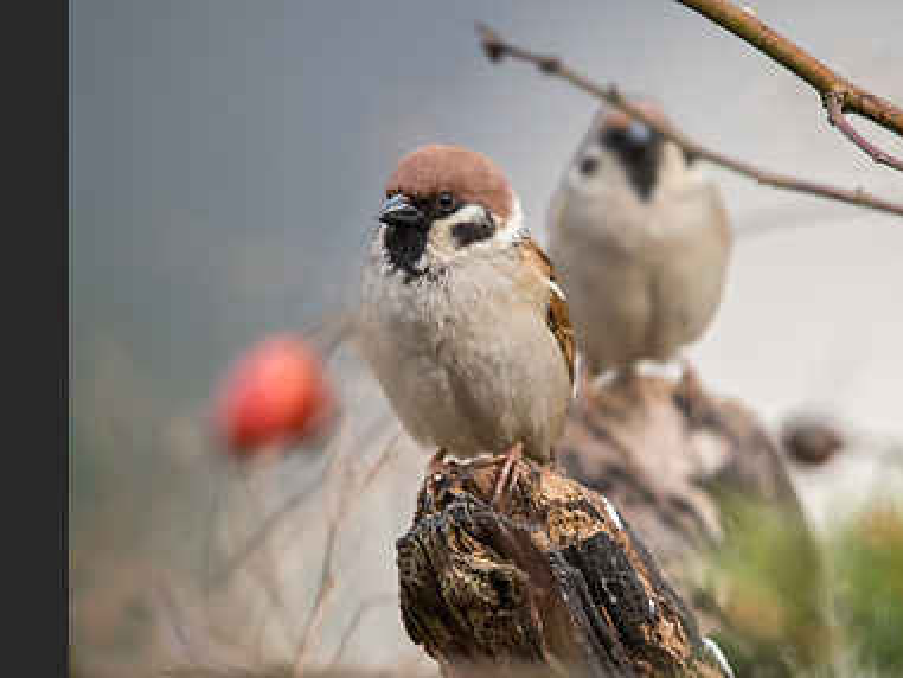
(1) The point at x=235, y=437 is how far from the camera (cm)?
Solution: Looks like 50.7cm.
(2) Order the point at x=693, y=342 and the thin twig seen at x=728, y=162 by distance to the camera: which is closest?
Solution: The closer one is the thin twig seen at x=728, y=162.
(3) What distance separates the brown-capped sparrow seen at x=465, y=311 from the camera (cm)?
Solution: The depth is 54.8cm.
